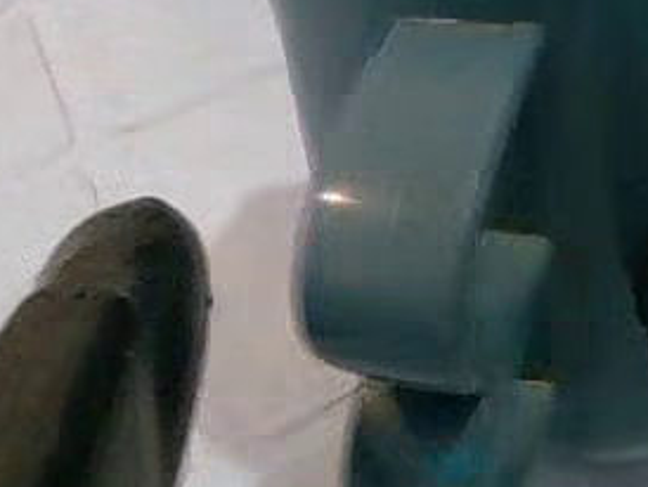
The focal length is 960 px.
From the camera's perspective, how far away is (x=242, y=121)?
0.749 feet

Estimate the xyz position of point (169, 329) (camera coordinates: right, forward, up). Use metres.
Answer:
(-0.013, 0.084, -0.007)

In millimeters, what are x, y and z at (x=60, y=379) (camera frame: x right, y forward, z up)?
(-19, 69, -10)

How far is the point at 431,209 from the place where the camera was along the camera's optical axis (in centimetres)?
7.7

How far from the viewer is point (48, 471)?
0.063 meters

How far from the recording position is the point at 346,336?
0.260ft

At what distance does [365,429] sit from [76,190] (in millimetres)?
141

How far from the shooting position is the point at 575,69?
8.5 centimetres

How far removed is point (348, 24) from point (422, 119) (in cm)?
1.7

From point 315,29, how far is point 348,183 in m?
0.029

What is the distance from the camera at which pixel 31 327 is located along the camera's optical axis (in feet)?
0.252

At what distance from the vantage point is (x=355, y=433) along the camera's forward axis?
0.315 ft

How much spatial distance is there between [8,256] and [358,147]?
0.141 meters

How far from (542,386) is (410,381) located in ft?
0.112

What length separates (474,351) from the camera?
0.081m

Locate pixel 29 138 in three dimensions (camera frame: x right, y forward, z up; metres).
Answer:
(-0.073, 0.239, 0.026)

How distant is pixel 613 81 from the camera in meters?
0.086
